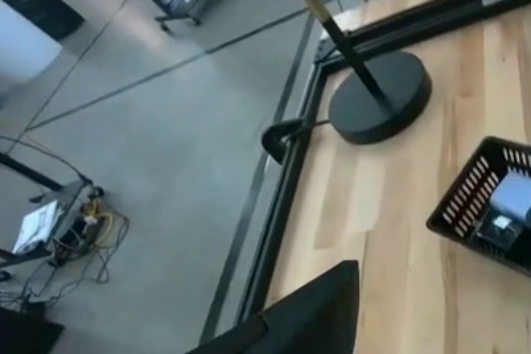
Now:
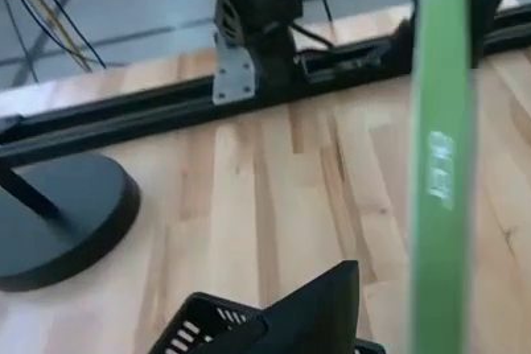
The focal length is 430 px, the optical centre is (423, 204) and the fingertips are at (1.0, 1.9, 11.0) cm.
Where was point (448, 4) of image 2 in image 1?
out of view
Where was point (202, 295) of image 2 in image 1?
[492, 138]
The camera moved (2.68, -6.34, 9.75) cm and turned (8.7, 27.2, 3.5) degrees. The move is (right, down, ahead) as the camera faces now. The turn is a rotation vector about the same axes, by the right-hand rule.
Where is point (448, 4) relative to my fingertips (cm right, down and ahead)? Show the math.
Same point in image 1: out of view, so can't triangulate
Estimated depth ≈ 12.8 cm
Right of the camera = (x − centre x) × depth ÷ focal length = (448 − 423) × 12.8 ÷ 430 = 0.7 cm
Down from the camera = (y − centre y) × depth ÷ focal length = (4 − 204) × 12.8 ÷ 430 = -6.0 cm
Offset = (right, down, depth) − fingertips = (0.7, -6.0, 12.8) − (1.0, 1.9, 11.0) = (-0.3, -7.9, 1.8) cm
Would the fingertips close on that exact spot? no
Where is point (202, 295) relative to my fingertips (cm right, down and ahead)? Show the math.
Same point in image 1: (492, 138)
Lens distortion: small
Without the rotation = (492, 138) rotated by (-8.7, -27.2, -3.5) degrees = (280, 206)
Parallax in y = 206 − 295 = -89 px
Pixels from centre = 206 − 204 = 2 px
Depth = (focal length × move down − pixels from centre × move ahead) ÷ parallax = (430 × (-6.34) − 2 × 9.75) ÷ (-89) = (-2726.2 − 19.5) ÷ (-89) = -2745.7 ÷ (-89) = 30.9 cm
Right of the camera ≈ -16.1 cm
Down from the camera ≈ 6.6 cm
Offset = (right, down, depth) − fingertips = (-16.1, 6.6, 30.9) − (1.0, 1.9, 11.0) = (-17.1, 4.7, 19.9) cm
Would the fingertips close on that exact spot? no
